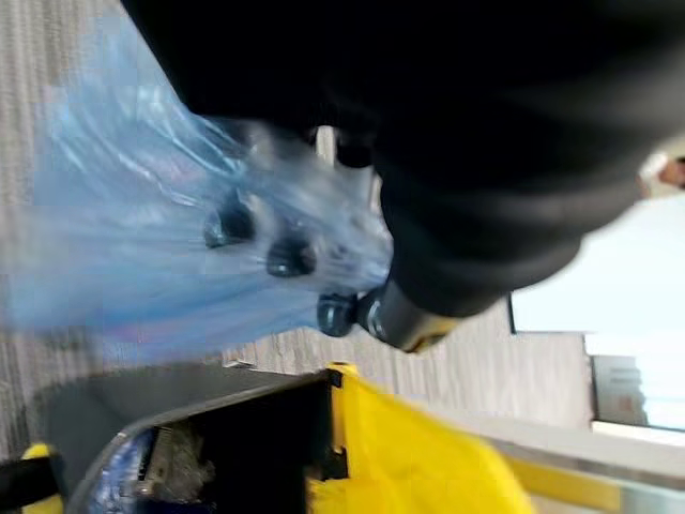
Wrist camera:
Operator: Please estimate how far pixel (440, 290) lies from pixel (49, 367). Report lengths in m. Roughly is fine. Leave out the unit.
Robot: 0.61
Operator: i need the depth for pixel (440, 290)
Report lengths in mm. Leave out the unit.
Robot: 76
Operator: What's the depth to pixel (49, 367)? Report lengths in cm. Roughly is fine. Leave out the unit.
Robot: 47
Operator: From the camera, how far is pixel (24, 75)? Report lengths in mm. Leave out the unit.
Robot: 450
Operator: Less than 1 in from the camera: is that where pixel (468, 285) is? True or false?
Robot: false
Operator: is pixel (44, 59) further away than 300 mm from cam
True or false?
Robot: true
